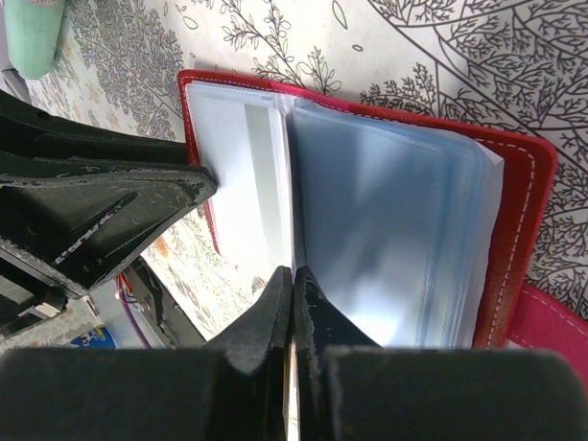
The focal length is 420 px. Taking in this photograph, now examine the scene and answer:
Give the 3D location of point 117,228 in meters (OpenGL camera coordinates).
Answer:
(-0.083, -0.004, -0.196)

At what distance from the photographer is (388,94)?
0.12 m

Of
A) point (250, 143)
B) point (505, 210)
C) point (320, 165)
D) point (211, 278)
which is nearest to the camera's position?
point (505, 210)

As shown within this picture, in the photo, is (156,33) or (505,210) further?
(156,33)

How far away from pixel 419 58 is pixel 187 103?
114 millimetres

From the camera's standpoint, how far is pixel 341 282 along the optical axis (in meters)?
0.17

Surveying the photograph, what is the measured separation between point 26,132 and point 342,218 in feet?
0.50

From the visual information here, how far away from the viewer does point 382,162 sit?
12.6 cm

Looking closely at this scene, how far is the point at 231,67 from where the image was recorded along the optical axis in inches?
6.81

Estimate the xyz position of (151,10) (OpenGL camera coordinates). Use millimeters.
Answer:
(-70, 103, -202)

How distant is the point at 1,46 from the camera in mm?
536

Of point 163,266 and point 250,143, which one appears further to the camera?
point 163,266

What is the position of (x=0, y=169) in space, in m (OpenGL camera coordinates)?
(-0.114, 0.020, -0.160)

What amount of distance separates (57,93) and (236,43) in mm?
316

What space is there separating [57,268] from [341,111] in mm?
142

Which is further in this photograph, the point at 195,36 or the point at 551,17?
the point at 195,36

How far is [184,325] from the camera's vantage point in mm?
385

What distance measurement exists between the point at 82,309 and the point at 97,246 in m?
0.79

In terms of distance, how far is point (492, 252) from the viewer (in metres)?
0.11

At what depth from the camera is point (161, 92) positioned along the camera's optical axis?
0.23 m

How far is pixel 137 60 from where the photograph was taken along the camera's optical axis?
0.774ft

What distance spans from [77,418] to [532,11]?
0.346ft

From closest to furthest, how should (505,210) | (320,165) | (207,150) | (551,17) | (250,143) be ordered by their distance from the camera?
(551,17)
(505,210)
(320,165)
(250,143)
(207,150)
